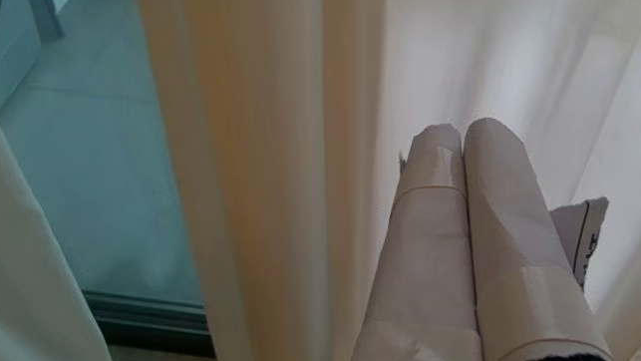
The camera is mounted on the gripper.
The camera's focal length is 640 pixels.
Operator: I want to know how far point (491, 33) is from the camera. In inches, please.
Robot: 21.1 in
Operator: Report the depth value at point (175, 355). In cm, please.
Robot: 109.9 cm
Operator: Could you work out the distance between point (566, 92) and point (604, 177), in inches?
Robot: 4.6 in
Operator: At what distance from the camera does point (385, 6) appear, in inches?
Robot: 18.8 in
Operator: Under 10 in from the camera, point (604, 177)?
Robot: nope
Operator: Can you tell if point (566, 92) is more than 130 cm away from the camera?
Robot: nope
